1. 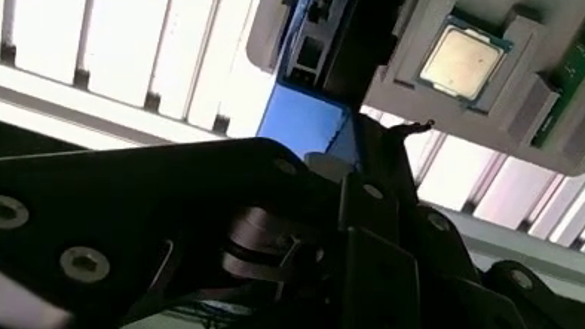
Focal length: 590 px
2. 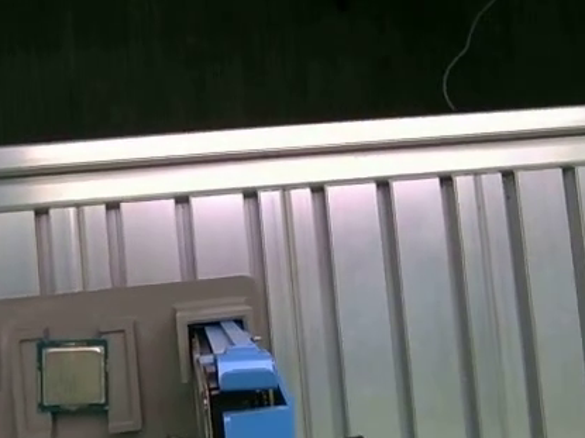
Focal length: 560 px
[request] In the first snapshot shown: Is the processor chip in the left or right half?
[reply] right
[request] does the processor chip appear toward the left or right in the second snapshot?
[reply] left
